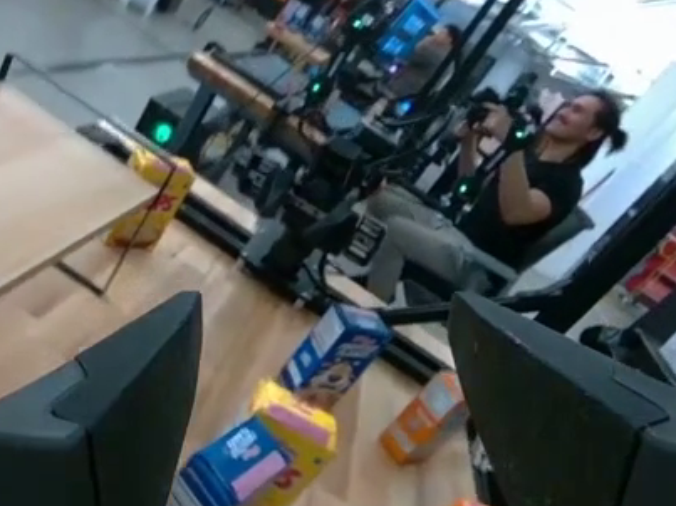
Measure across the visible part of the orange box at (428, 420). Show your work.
True size ≈ 6.2 cm
Opposite edges: (410, 402), (447, 439)
Size in the image = √((447 - 410)² + (439 - 402)²) = 52 px
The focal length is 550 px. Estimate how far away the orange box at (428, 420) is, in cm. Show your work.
Depth = focal length × true size / size in the image = 550 × 6.2 / 52 = 65.6 cm
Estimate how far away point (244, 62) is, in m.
2.077
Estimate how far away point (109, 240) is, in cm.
68.6
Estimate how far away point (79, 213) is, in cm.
44.2
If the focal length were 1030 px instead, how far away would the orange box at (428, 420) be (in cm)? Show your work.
Depth = focal length × true size / size in the image = 1030 × 6.2 / 52 = 122.8 cm
